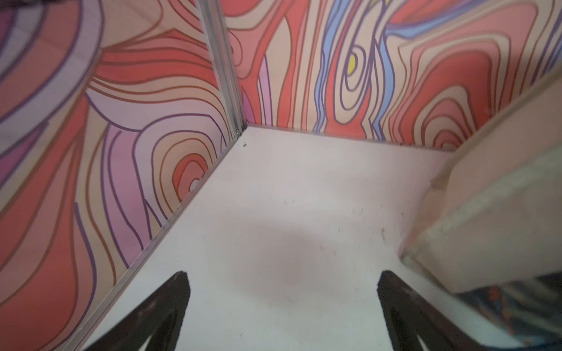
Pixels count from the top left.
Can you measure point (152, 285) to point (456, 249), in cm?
about 34.0 centimetres

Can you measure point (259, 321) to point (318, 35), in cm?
about 42.8 centimetres

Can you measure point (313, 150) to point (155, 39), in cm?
about 31.5 centimetres

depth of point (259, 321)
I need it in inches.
about 8.5 inches

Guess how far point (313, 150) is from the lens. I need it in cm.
about 41.4 centimetres

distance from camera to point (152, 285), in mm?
about 253 millimetres

